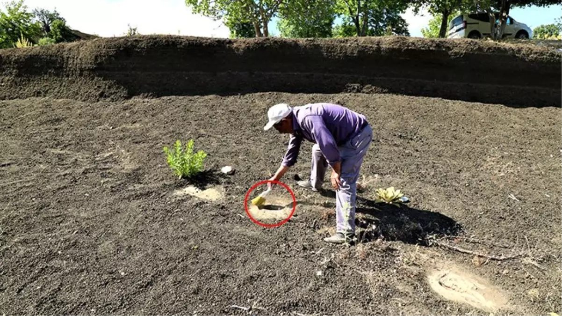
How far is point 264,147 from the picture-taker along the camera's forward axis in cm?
581

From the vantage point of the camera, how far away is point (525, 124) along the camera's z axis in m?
6.91

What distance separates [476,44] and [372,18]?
1975 cm

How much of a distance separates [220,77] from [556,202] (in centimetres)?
627

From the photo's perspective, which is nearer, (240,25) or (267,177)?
(267,177)

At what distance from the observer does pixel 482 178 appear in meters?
5.08

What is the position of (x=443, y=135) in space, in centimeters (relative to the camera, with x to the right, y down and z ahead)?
(280, -39, 641)

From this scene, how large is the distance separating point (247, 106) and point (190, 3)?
941 cm

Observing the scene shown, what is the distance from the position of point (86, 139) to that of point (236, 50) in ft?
12.1

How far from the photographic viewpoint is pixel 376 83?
26.6 feet

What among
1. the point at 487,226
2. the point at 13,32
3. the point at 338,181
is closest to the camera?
the point at 338,181

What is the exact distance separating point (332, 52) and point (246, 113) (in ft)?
8.54

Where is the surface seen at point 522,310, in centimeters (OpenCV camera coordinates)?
(189, 119, 290)

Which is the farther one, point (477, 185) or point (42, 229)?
point (477, 185)

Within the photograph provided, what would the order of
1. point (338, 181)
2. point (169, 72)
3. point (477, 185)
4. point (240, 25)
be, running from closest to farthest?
point (338, 181) → point (477, 185) → point (169, 72) → point (240, 25)

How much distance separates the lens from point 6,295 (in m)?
2.86

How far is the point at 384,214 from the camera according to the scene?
409 centimetres

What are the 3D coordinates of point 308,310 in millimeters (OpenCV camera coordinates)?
(206, 1145, 2793)

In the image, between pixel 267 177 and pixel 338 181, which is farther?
pixel 267 177

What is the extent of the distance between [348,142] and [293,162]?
68cm

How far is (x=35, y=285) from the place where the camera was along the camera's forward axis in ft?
9.73

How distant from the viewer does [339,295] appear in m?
2.94

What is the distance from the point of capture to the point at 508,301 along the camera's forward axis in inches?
118
